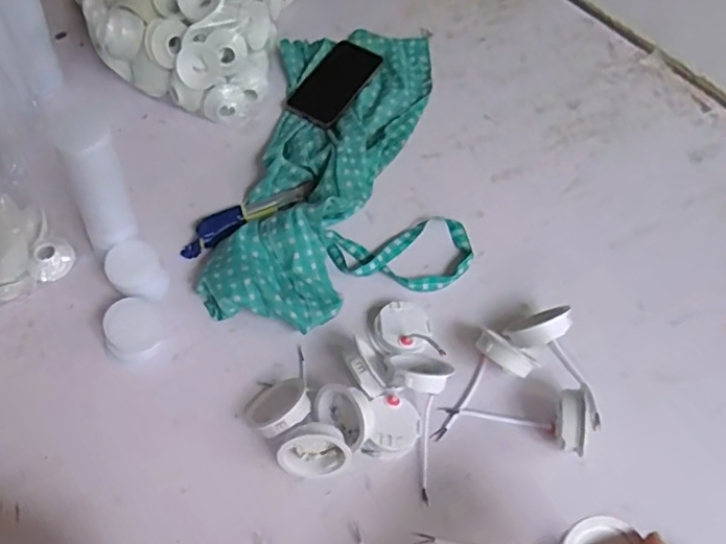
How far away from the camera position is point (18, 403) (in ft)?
1.947

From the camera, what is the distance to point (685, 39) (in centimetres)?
112.5

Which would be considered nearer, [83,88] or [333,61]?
[83,88]

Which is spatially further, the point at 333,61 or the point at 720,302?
the point at 333,61

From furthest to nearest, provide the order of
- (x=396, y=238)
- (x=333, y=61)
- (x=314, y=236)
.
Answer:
(x=333, y=61), (x=396, y=238), (x=314, y=236)

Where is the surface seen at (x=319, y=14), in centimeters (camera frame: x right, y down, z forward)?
(-8.0, -40.5, 100.1)

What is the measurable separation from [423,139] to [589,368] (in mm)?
368

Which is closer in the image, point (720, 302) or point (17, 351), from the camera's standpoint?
point (17, 351)

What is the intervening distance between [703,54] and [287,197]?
0.745m

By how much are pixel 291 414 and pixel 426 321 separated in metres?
0.207

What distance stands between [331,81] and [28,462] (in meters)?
0.658

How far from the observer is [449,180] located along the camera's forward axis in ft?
2.788

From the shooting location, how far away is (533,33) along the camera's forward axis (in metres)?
1.034

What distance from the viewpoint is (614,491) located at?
0.664 metres

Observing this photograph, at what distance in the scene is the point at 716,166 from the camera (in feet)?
3.016

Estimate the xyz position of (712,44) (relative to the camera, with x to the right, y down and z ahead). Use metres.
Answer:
(0.542, -0.355, 1.123)

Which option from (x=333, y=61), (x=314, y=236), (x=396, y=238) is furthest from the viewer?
(x=333, y=61)

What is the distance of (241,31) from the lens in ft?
2.654

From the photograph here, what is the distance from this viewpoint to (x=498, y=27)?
103.0 centimetres

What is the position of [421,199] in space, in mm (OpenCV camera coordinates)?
(68, -90, 826)

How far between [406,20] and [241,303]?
592mm

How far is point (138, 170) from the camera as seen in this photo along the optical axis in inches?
31.88

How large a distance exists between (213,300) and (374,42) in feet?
1.660
